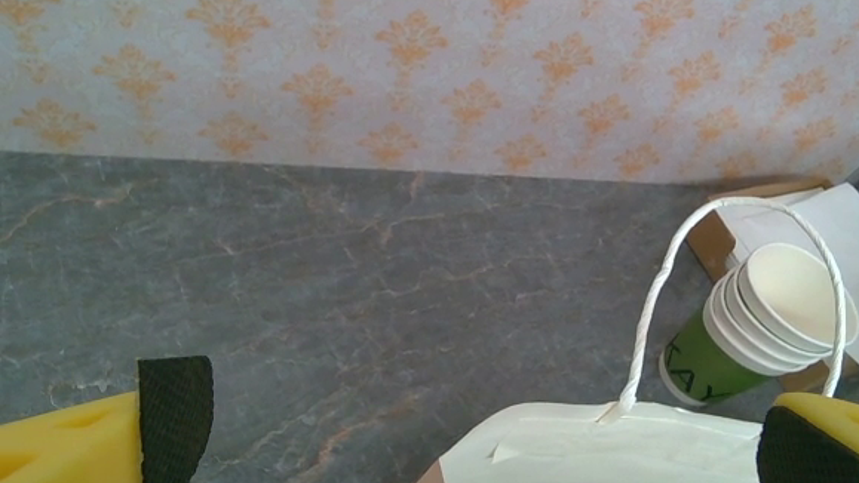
Query: Up or down relative to the camera picture to get the arm pointing at the bag at <628, 477>?
Result: Down.
Query: right shift needed to reach the bag at <628, 477>? (Y/N)
Result: Y.
Query: Going 17 cm along the direction the fingers point: short of the bag at <628, 477> still? (Y/N)
Result: N.
